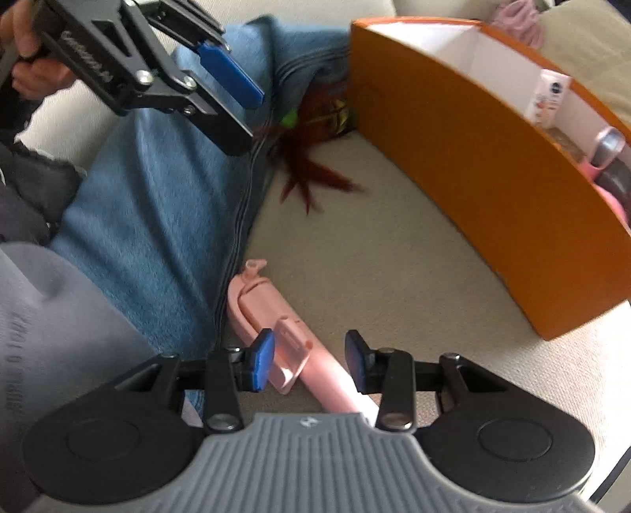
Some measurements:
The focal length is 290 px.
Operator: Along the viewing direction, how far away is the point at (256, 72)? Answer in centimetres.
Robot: 22.2 centimeters.
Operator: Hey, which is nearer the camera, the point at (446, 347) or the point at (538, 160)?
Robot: The point at (538, 160).
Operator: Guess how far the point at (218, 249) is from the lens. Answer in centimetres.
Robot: 20.6 centimeters.
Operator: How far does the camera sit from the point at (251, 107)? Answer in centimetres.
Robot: 18.0 centimeters.
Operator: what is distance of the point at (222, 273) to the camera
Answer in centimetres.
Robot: 21.0 centimeters.
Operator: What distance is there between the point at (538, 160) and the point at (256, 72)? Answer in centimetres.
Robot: 23.7 centimeters.
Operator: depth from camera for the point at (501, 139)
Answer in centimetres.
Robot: 14.7 centimeters.
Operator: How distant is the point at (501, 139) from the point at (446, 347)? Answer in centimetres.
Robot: 14.9 centimeters.
